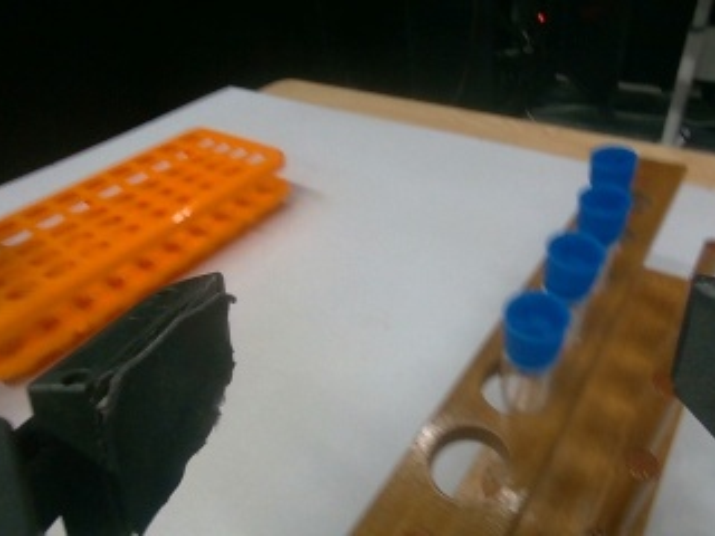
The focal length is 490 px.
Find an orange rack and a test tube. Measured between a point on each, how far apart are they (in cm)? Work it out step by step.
Orange rack: at (61, 264), depth ≈ 30.0 cm
Test tube: at (535, 311), depth ≈ 12.5 cm
Offset across the image ≈ 24.6 cm
Depth offset = 30.0 - 12.5 = 17.5 cm
Straight-line distance = sqrt(offset across the image^2 + depth offset^2) = sqrt(24.6^2 + 17.5^2) = 30.2 cm
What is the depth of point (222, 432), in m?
0.250
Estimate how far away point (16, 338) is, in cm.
28.0
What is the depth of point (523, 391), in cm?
13.8
